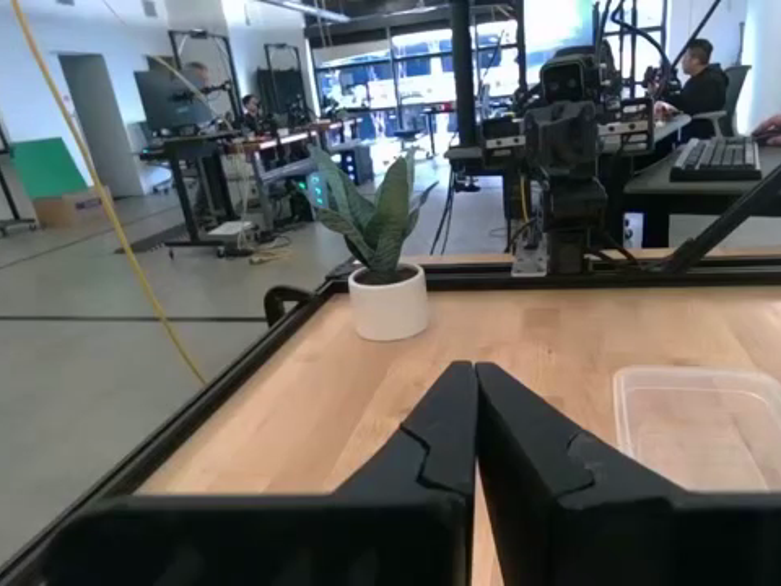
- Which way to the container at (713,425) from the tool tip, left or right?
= right
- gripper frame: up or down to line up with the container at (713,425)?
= down
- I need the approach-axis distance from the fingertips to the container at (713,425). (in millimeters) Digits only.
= 267
